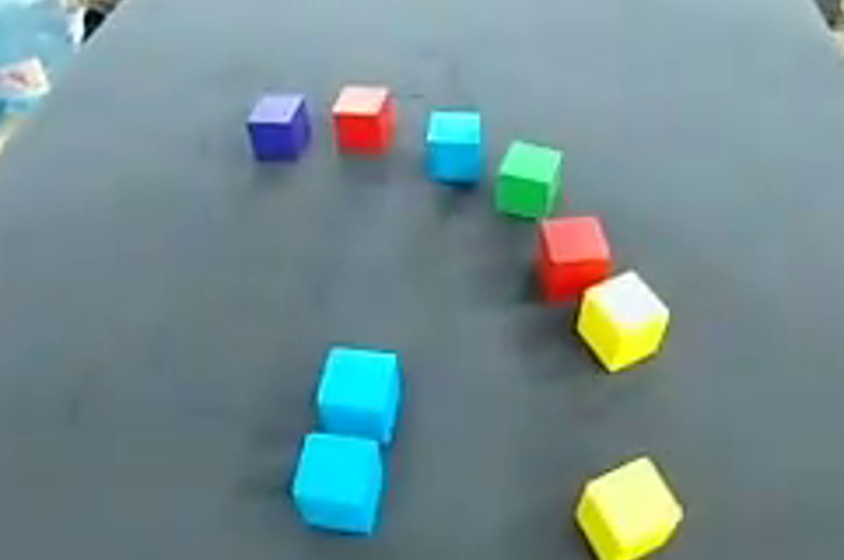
Question: Is the right half of the image free of the yellow cube near 632,509?
Answer: no

Question: Tap the blue cube near 344,474 on its side nearest the yellow cube near 632,509. Does it scoot right or left as the camera sees it?
Answer: left

